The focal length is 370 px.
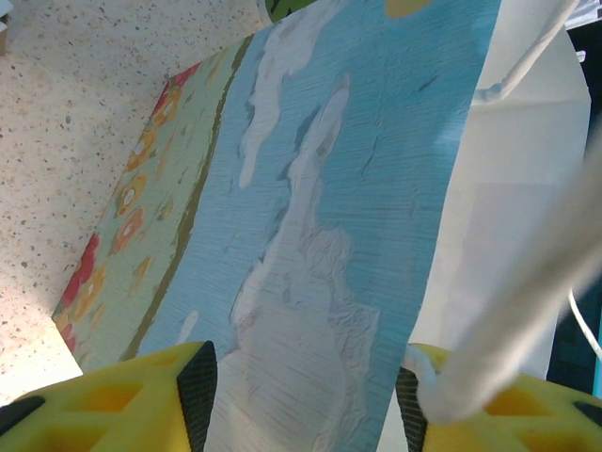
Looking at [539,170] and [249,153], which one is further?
[539,170]

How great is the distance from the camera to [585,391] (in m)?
0.62

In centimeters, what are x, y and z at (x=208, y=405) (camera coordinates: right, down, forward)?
(-2.3, 4.4, 8.9)

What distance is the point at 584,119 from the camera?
0.570ft

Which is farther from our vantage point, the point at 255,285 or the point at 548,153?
the point at 548,153

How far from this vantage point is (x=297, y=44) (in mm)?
157

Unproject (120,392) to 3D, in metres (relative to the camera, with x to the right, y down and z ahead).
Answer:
(-0.035, 0.032, 0.070)

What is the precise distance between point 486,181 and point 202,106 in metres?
0.17

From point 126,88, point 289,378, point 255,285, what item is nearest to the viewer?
point 289,378

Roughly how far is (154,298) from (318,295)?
0.10 m

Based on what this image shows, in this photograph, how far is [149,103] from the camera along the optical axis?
0.971 feet

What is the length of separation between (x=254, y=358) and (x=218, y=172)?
0.09m

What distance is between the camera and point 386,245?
0.09m

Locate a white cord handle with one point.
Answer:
(527, 273)

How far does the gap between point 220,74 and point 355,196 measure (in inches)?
5.96

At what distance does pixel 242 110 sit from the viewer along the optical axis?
0.569 feet

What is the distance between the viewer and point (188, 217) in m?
0.17

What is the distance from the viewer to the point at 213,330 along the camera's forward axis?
12.7 cm
